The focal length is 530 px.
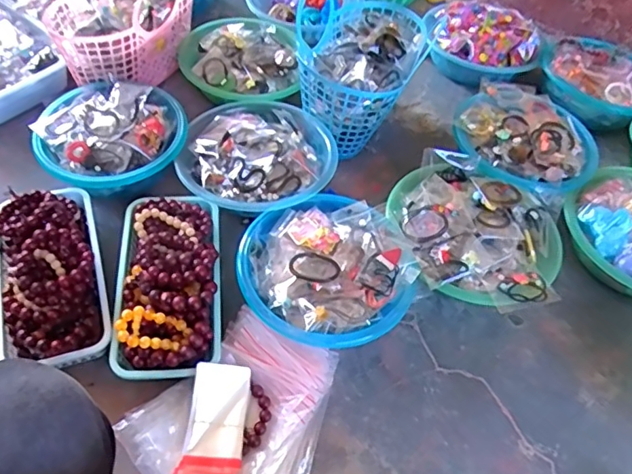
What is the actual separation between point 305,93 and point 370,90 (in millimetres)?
112

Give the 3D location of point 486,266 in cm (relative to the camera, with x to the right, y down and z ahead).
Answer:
(22.3, 3.9, 71.2)

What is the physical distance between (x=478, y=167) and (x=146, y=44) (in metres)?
0.551

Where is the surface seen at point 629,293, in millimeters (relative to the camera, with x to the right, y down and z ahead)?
(435, 79, 769)

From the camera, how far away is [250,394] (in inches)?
24.15

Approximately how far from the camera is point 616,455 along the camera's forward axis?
2.169 feet

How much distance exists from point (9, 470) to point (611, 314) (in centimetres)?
76.0

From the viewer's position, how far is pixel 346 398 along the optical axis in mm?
657

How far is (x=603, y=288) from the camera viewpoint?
0.788m

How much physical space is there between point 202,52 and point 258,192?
0.339m

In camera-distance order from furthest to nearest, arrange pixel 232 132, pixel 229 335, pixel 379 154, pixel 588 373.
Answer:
1. pixel 379 154
2. pixel 232 132
3. pixel 588 373
4. pixel 229 335

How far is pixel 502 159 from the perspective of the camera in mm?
825

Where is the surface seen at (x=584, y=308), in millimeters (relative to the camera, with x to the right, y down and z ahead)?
(383, 103, 786)

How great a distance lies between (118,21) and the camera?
81.5 centimetres

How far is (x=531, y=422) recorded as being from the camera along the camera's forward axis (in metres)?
0.668

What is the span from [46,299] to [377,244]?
0.412m

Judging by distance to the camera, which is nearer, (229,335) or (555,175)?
(229,335)

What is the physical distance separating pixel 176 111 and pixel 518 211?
0.522 metres

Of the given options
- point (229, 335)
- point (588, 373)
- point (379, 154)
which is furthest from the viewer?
point (379, 154)

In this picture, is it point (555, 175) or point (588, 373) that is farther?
point (555, 175)

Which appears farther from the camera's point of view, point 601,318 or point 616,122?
point 616,122

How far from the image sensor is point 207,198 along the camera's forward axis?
74.2 cm

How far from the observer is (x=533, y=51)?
1.019 metres
